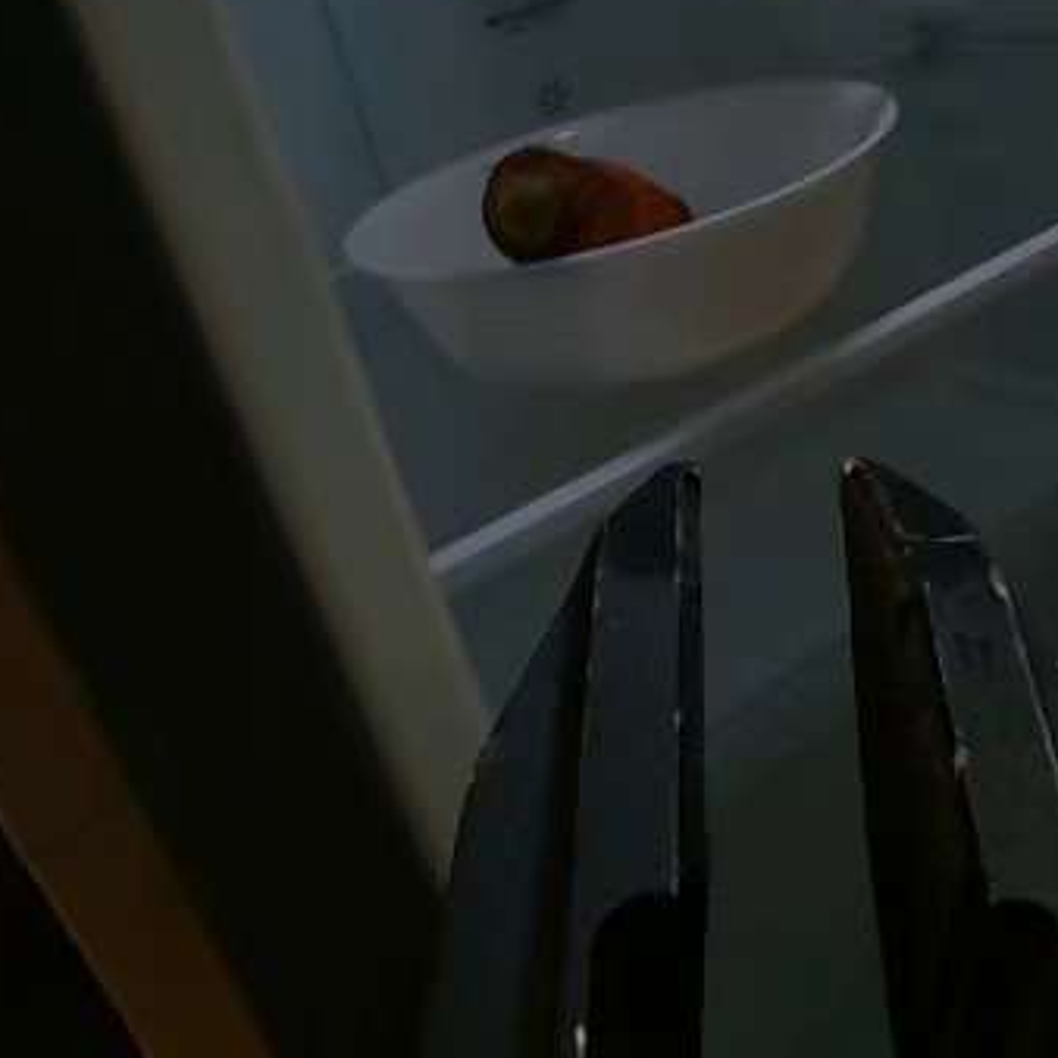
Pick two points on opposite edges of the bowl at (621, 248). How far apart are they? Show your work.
Actual size ~ 12.7 cm
Endpoints: (405, 306), (870, 182)
Size in the image = sqrt((870 - 405)**2 + (306 - 182)**2) = 481 px
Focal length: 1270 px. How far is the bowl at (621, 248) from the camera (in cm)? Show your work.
Distance from the camera = focal length * actual size / size in the image = 1270 * 12.7 / 481 = 33.5 cm
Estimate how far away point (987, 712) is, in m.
0.074
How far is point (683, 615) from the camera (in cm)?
8.4
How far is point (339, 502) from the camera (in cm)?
15.9
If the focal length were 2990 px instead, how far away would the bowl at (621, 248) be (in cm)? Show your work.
Distance from the camera = focal length * actual size / size in the image = 2990 * 12.7 / 481 = 78.9 cm
